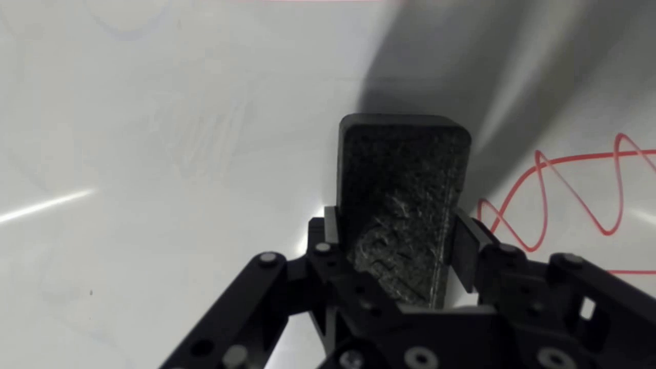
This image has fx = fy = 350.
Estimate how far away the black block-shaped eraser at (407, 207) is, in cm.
14.7
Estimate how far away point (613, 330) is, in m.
0.099
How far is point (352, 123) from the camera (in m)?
0.139
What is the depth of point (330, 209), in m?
0.162
